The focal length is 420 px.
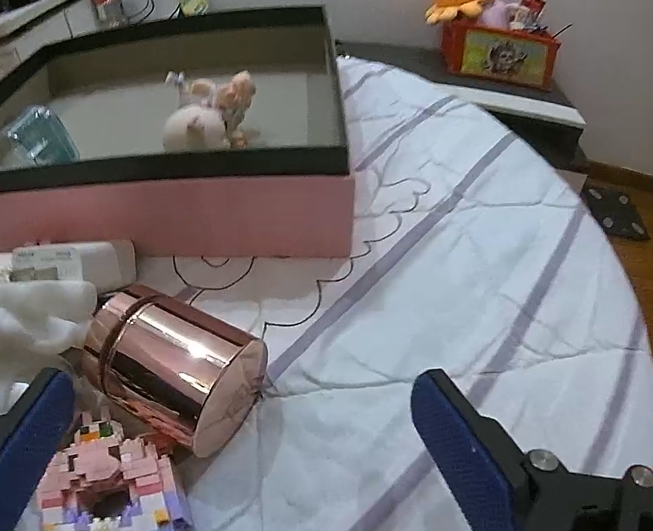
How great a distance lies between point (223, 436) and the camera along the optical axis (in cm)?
13.4

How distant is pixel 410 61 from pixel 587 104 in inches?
28.77

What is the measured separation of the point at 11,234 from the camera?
0.18 m

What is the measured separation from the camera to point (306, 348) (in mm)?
167

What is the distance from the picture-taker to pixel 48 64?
12.34 inches

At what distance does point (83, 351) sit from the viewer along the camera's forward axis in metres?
0.12

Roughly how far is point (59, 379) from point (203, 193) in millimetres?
103

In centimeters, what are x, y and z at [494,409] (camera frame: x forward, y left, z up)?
(14.7, -6.7, -5.4)

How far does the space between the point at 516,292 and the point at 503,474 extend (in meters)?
0.13

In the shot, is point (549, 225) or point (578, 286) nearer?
point (578, 286)

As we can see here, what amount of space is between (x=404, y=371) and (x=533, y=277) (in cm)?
8.5

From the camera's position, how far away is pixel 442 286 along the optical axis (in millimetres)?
187

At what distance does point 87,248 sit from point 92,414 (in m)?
0.07

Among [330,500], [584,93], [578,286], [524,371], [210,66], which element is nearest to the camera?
[330,500]

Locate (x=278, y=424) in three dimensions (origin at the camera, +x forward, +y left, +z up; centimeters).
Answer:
(14.5, 1.6, -5.8)

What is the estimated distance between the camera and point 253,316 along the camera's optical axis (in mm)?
177

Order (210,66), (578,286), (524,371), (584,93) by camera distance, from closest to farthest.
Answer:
1. (524,371)
2. (578,286)
3. (210,66)
4. (584,93)

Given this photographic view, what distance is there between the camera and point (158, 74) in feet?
1.12

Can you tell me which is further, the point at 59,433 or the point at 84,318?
the point at 84,318

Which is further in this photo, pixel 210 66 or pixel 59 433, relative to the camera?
pixel 210 66

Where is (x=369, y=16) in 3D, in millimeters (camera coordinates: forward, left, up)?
(1153, -168, 767)

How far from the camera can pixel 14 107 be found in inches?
10.81

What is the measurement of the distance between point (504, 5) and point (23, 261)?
1.23 meters
